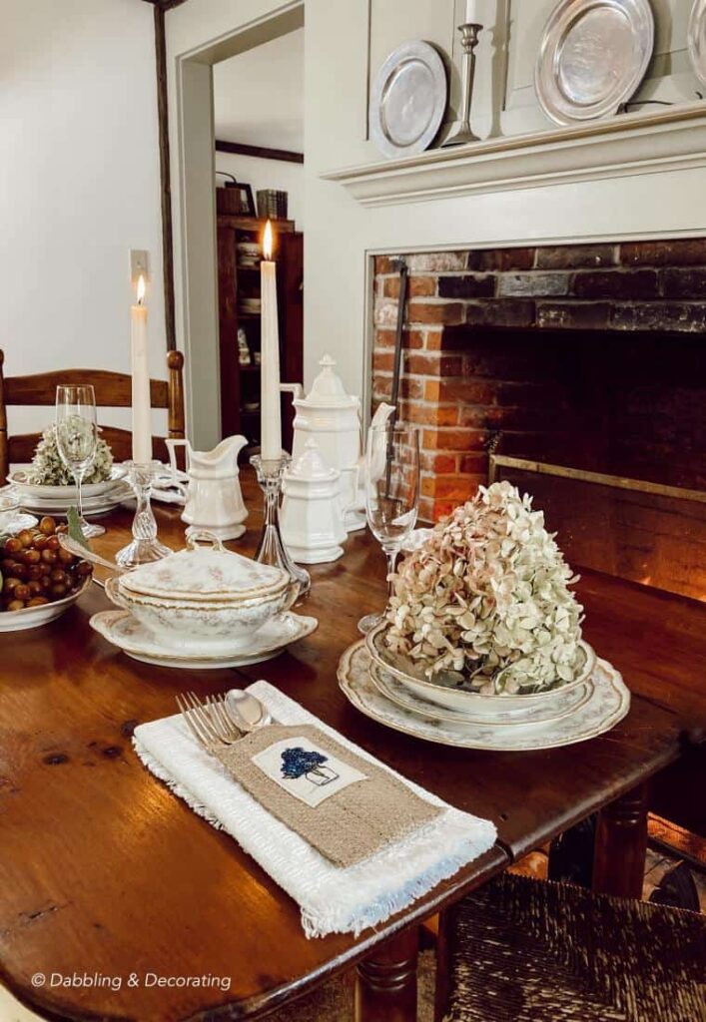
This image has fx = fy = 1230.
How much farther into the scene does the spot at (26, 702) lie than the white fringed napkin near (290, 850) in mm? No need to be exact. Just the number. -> 231
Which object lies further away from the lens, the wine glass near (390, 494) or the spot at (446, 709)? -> wine glass near (390, 494)
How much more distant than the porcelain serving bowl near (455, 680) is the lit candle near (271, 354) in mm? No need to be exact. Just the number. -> 210
